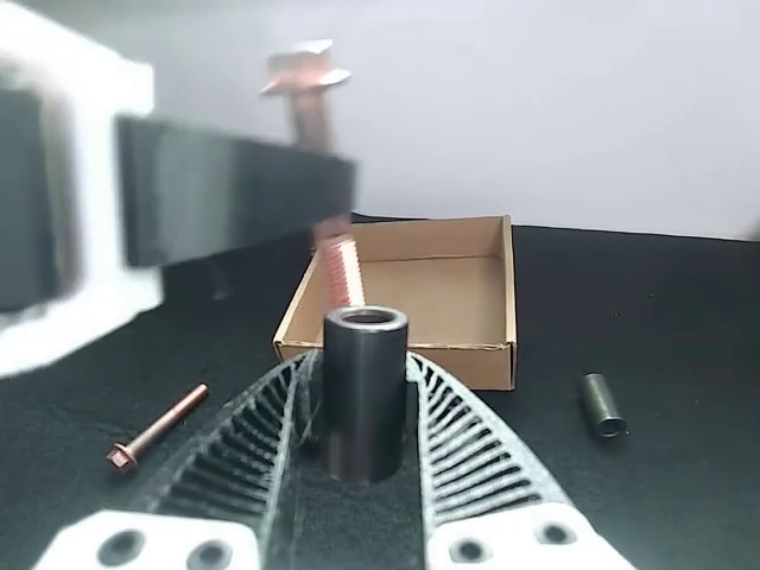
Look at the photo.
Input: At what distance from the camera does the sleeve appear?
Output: 5 inches
